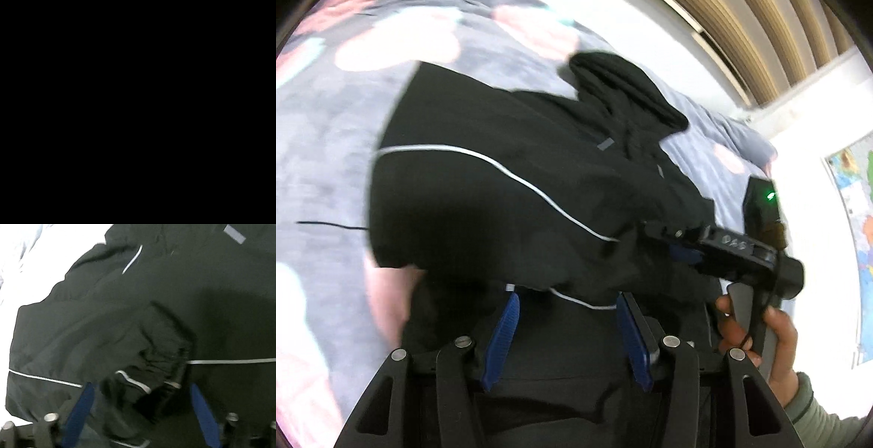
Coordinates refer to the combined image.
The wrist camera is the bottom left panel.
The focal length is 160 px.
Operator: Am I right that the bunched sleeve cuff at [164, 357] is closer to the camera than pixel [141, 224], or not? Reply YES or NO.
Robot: YES.
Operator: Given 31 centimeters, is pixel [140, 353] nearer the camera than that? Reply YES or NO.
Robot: YES.
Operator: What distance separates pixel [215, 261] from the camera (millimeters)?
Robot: 135 millimeters.
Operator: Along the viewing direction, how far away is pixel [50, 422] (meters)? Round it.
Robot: 0.06 meters.
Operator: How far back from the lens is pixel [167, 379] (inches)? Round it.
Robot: 5 inches.
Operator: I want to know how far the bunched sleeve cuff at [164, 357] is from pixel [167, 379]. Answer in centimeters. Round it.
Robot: 2 centimeters.
